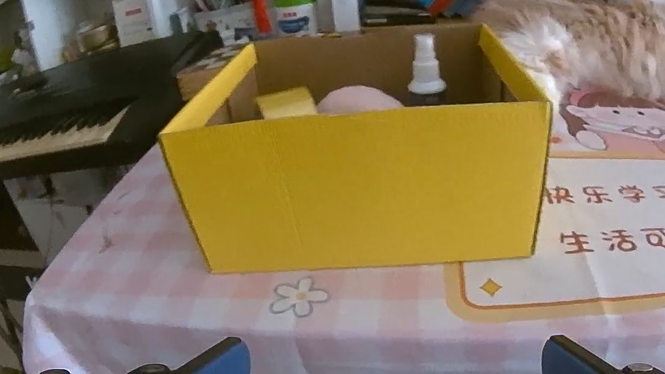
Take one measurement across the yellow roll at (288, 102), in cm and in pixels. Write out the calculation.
Actual span ≈ 4.4 cm
Endpoints: (258, 106), (314, 100)
Span in pixels = √((314 − 258)² + (106 − 100)²) = 56 px
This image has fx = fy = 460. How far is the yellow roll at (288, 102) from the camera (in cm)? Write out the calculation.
Depth = focal length × actual span / span in pixels = 460 × 4.4 / 56 = 36.1 cm
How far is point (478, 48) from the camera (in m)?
0.409
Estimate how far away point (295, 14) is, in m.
0.754
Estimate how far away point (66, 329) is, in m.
0.304
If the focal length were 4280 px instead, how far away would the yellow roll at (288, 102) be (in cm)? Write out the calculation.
Depth = focal length × actual span / span in pixels = 4280 × 4.4 / 56 = 336.3 cm
